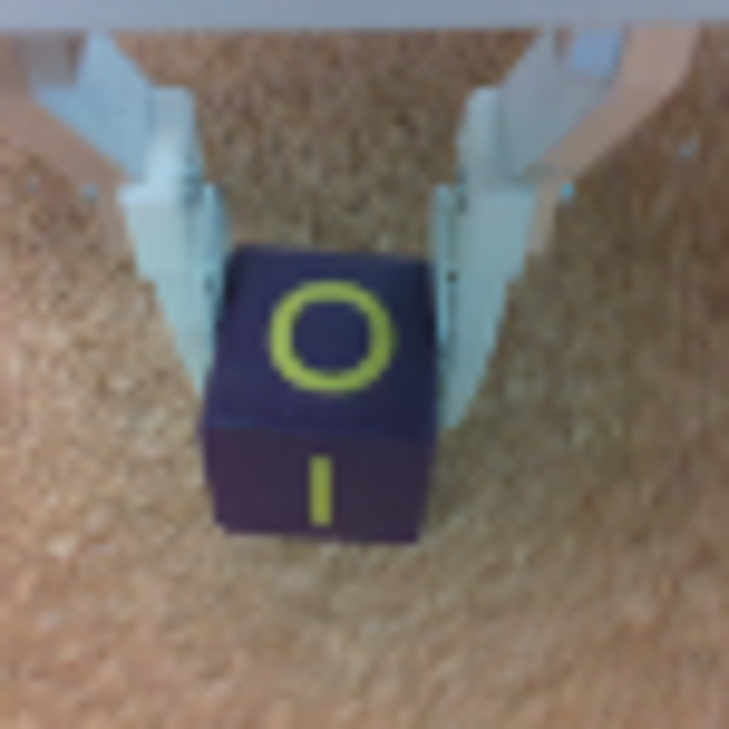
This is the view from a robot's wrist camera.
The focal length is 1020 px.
point (x=451, y=656) depth (from camera): 191 mm.
real distance point (x=354, y=442) to point (x=451, y=656): 54 mm.
point (x=383, y=160) → point (x=714, y=636) length: 124 mm.
point (x=53, y=277) distance from point (x=277, y=82): 71 mm.
depth to point (x=53, y=277): 226 mm.
depth order point (x=383, y=160) vs point (x=354, y=442) - farther: Point (x=383, y=160).
point (x=694, y=208) depth: 229 mm.
